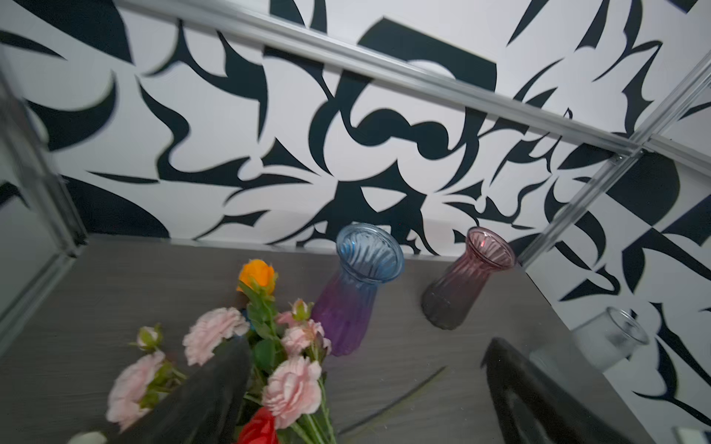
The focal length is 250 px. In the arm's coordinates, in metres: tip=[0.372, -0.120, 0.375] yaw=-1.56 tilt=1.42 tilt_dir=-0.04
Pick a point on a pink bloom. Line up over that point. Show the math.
Pink bloom: pixel (292, 390)
Spot straight below the gripper: below the image
Error right in the image ≈ -0.009 m
Error up in the image ≈ 0.080 m
Image right, in the arm's axes = (cos(yaw), sin(yaw)) = (cos(-1.56), sin(-1.56)) = (0.011, -1.000)
Image up, in the arm's axes = (-sin(yaw), cos(yaw)) = (1.000, 0.011)
Move = error right × image right + error up × image up = -0.009 × (0.011, -1.000) + 0.080 × (1.000, 0.011) = (0.080, 0.010) m
Goal = tip + move = (0.372, -0.120) + (0.080, 0.010) = (0.452, -0.110) m
Length of the move = √(0.080² + 0.010²) = 0.081 m
Already lined up (within 0.02 m)? 0.081 ≥ 0.02, so no
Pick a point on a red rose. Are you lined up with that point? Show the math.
Red rose: pixel (260, 420)
Spot straight below the gripper: below the image
Error right in the image ≈ -0.037 m
Error up in the image ≈ 0.053 m
Image right, in the arm's axes = (cos(yaw), sin(yaw)) = (cos(-1.56), sin(-1.56)) = (0.011, -1.000)
Image up, in the arm's axes = (-sin(yaw), cos(yaw)) = (1.000, 0.011)
Move = error right × image right + error up × image up = -0.037 × (0.011, -1.000) + 0.053 × (1.000, 0.011) = (0.053, 0.038) m
Goal = tip + move = (0.372, -0.120) + (0.053, 0.038) = (0.425, -0.082) m
Length of the move = √(0.053² + 0.038²) = 0.065 m
Lined up (within 0.02 m)? 0.065 ≥ 0.02, so no
